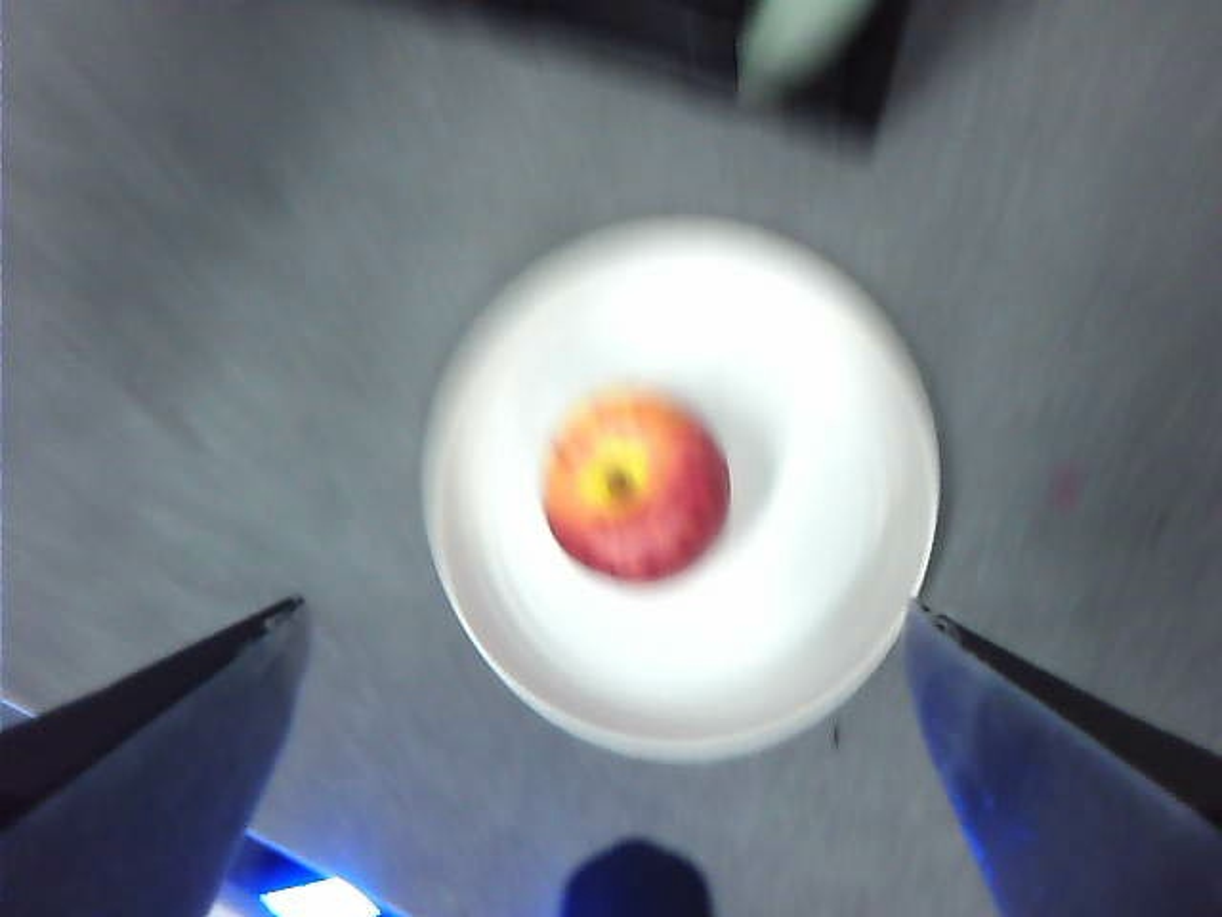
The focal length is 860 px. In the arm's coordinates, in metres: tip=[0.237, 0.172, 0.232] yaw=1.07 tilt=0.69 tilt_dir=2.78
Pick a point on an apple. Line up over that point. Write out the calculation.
Apple: pixel (634, 480)
Going straight down, the gripper lands at: (682, 690)
Offset right in the image ≈ -0.014 m
Offset up in the image ≈ 0.069 m
Image right, in the arm's axes = (cos(yaw), sin(yaw)) = (cos(1.07), sin(1.07)) = (0.480, 0.877)
Image up, in the arm's axes = (-sin(yaw), cos(yaw)) = (-0.877, 0.480)
Move = offset right × image right + offset up × image up = -0.014 × (0.480, 0.877) + 0.069 × (-0.877, 0.480) = (-0.067, 0.021) m
Target = tip + move = (0.237, 0.172) + (-0.067, 0.021) = (0.170, 0.193) m
Distance to move = √((-0.067)² + 0.021²) = 0.070 m
Lined up to begin with (within 0.02 m)? 0.070 ≥ 0.02, so no
